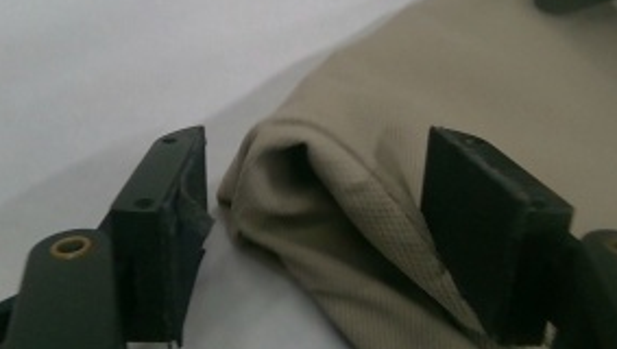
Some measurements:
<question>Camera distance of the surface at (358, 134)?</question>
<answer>127 millimeters</answer>
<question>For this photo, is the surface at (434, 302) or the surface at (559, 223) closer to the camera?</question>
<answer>the surface at (559, 223)</answer>
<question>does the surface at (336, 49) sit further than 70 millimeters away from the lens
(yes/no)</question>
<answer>yes</answer>
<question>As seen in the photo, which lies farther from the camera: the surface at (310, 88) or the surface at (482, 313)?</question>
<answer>the surface at (310, 88)</answer>
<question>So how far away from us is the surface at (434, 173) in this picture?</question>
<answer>98 millimeters</answer>
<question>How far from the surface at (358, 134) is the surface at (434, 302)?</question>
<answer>46 millimeters</answer>
